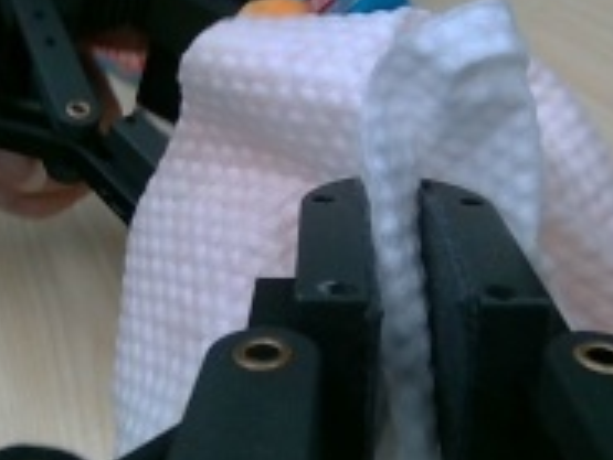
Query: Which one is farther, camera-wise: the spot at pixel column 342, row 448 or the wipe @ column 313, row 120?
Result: the wipe @ column 313, row 120
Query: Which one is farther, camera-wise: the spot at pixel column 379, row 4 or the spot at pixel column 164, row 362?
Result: the spot at pixel column 379, row 4
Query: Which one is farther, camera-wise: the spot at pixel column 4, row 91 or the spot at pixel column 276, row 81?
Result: the spot at pixel column 4, row 91
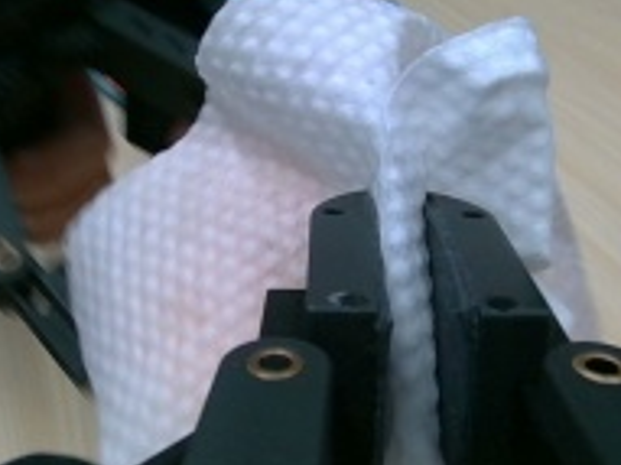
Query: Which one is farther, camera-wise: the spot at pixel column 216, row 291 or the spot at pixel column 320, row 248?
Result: the spot at pixel column 216, row 291
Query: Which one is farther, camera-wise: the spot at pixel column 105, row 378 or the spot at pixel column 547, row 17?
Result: the spot at pixel column 547, row 17
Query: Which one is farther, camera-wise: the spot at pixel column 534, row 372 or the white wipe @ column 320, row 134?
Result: the white wipe @ column 320, row 134
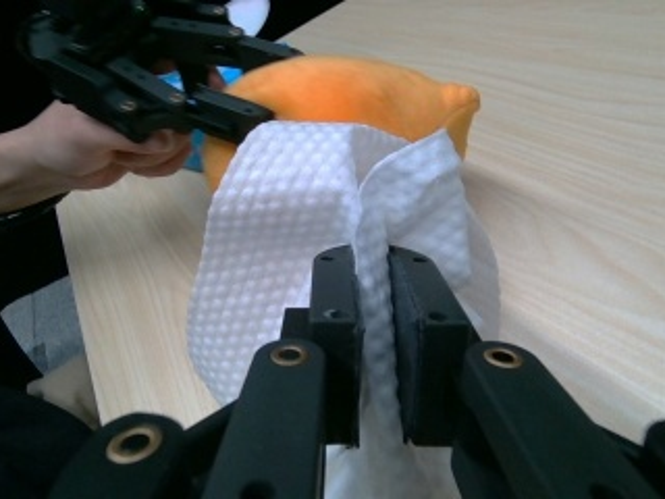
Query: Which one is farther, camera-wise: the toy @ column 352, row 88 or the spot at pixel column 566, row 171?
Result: the spot at pixel column 566, row 171
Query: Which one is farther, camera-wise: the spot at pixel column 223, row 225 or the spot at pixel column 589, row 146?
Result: the spot at pixel column 589, row 146
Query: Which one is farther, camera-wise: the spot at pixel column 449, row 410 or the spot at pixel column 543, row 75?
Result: the spot at pixel column 543, row 75
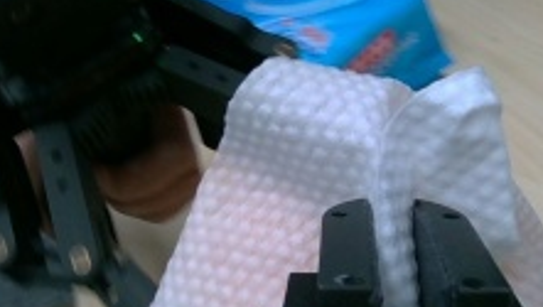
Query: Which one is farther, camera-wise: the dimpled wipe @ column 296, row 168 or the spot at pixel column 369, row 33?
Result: the spot at pixel column 369, row 33
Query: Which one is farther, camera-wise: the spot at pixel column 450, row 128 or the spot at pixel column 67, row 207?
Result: the spot at pixel column 67, row 207
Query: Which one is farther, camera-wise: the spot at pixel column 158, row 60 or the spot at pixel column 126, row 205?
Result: the spot at pixel column 126, row 205
